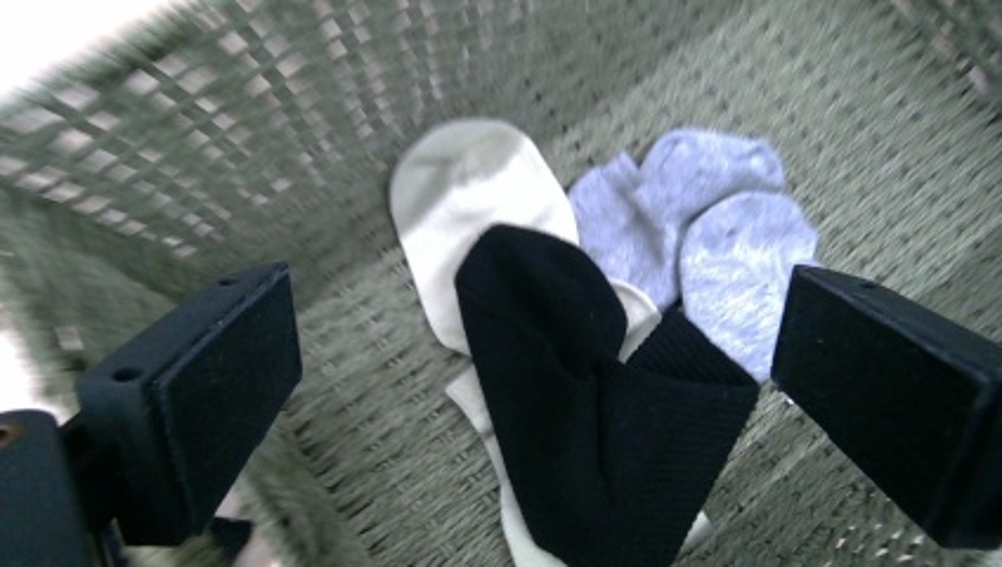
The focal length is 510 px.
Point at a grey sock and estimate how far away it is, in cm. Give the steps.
Pixel: (710, 223)
Opposite edges: (711, 339), (776, 194)
Span in pixels = √((776 - 711)² + (339 - 194)²) = 159 px
Real span ≈ 6.8 cm
Depth = focal length × real span / span in pixels = 510 × 6.8 / 159 = 21.8 cm
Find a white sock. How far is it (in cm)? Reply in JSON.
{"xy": [473, 213], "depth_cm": 23.4}
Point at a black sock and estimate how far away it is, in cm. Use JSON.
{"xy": [591, 414], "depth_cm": 18.2}
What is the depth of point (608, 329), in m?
0.200
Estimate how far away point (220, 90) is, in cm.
15.9
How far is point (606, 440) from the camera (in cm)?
18.0
